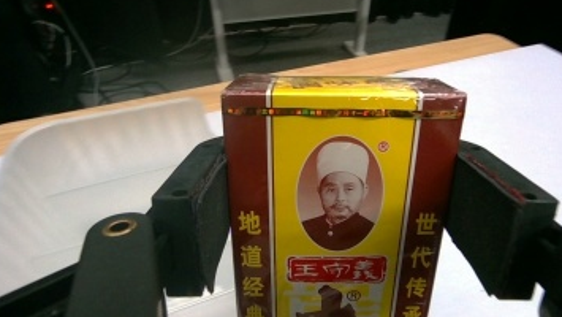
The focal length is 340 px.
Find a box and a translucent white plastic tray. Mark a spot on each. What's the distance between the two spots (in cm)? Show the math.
Box: at (342, 143), depth ≈ 8.1 cm
Translucent white plastic tray: at (86, 167), depth ≈ 26.7 cm
Offset in the image plane ≈ 18.0 cm
Depth offset = 26.7 - 8.1 = 18.6 cm
Straight-line distance = sqrt(offset in the image plane^2 + depth offset^2) = sqrt(18.0^2 + 18.6^2) = 25.9 cm
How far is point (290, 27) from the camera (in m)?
2.012
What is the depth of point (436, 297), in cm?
24.8
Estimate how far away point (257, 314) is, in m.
0.098
